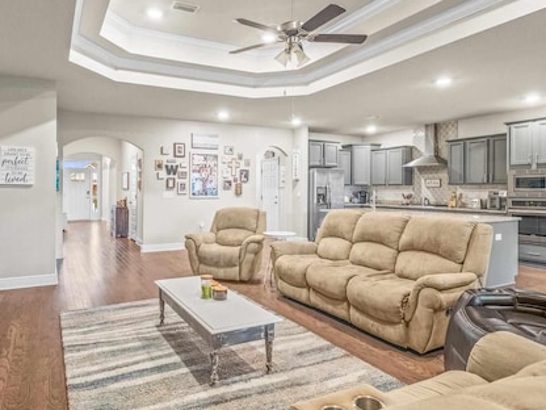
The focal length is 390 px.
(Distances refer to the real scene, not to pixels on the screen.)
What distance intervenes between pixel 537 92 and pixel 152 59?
5.53 metres

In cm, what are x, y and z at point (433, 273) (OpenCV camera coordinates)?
(127, 55, 326)

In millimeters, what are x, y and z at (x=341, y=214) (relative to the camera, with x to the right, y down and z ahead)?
(750, 110, 4445)

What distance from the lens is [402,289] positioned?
121 inches

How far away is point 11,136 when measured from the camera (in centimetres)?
433

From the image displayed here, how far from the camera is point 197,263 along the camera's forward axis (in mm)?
4966

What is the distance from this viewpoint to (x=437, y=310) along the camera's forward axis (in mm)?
2893

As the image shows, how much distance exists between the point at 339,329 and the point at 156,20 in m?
3.85

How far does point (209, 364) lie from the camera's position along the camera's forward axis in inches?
105

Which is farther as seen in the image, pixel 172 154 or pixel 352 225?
pixel 172 154

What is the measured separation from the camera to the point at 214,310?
8.69 ft

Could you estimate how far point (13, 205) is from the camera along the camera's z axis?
4.40 metres

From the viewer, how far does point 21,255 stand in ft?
14.6

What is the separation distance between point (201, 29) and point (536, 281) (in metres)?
5.50

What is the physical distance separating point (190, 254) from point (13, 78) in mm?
3046

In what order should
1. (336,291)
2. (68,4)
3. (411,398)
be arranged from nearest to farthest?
(411,398) → (68,4) → (336,291)

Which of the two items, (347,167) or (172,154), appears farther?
(347,167)

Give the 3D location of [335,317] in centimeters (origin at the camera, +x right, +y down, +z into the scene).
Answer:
(56, 105, 370)

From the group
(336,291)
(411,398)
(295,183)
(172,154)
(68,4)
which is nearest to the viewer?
(411,398)

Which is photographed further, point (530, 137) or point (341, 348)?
point (530, 137)

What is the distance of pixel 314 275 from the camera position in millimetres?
3753

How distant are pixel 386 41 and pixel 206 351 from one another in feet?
12.4

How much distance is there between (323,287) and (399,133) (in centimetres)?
699
